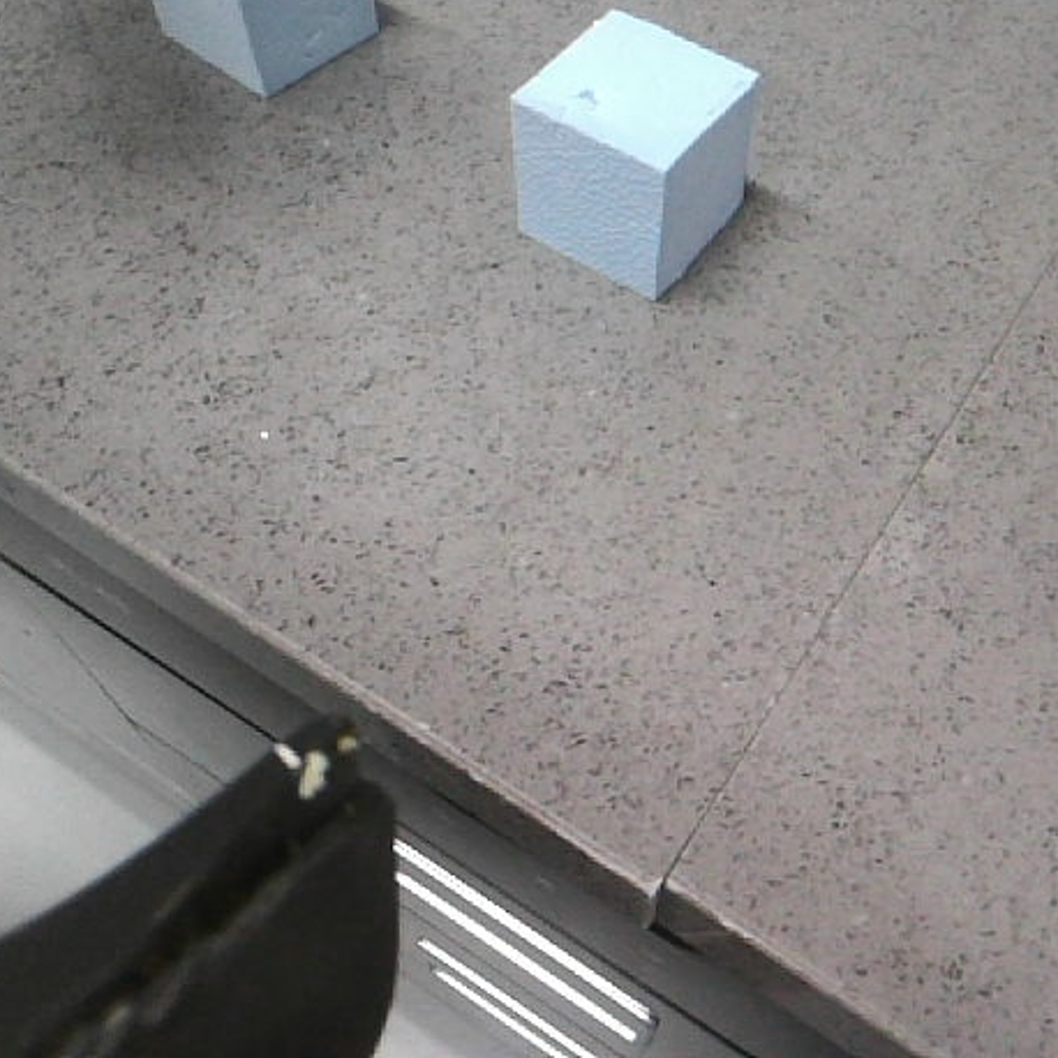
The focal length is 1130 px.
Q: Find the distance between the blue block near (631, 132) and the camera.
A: 36.2 cm
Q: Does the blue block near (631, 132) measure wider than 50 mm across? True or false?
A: true
